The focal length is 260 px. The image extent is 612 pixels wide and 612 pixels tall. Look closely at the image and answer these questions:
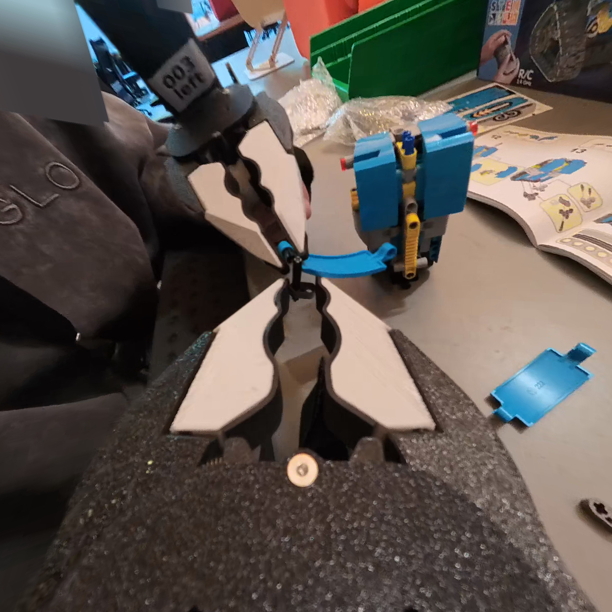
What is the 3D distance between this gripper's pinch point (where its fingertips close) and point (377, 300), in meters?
0.101

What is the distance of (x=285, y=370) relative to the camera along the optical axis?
213 mm

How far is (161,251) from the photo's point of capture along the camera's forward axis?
34.0cm

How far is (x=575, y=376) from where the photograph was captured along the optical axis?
154 millimetres

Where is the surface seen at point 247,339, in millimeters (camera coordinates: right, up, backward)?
(-21, -12, -90)

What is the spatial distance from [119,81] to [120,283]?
4.591 meters

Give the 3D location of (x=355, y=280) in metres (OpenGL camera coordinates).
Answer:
(0.048, 0.025, -0.249)

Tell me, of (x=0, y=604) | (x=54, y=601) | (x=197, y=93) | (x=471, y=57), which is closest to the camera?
(x=54, y=601)

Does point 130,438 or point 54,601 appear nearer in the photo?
point 54,601

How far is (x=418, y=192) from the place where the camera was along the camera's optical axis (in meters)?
0.163

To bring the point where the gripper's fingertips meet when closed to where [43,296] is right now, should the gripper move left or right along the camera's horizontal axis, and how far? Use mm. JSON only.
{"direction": "left", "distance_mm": 193}

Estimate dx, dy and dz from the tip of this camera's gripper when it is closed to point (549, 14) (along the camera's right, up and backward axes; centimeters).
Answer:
(29.0, 33.3, -15.4)

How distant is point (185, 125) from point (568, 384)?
30.6 cm

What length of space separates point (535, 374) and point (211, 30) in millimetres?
3022

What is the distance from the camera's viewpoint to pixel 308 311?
0.798ft

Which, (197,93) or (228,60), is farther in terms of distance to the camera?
(228,60)

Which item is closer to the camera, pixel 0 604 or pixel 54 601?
pixel 54 601

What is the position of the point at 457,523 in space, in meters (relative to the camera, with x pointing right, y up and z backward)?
(0.026, -0.038, -0.044)

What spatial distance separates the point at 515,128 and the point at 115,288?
479 mm

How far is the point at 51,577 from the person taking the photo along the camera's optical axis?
0.137 ft

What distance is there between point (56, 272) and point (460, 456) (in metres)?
0.276

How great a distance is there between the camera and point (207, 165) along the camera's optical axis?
0.170m

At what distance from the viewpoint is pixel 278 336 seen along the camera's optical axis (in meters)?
0.106

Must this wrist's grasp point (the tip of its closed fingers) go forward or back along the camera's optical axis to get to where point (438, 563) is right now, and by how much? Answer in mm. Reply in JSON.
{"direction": "back", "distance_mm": 112}

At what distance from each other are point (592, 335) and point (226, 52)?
3185mm

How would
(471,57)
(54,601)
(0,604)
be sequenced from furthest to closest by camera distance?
(471,57)
(0,604)
(54,601)

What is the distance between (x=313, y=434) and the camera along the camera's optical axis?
17.5 centimetres
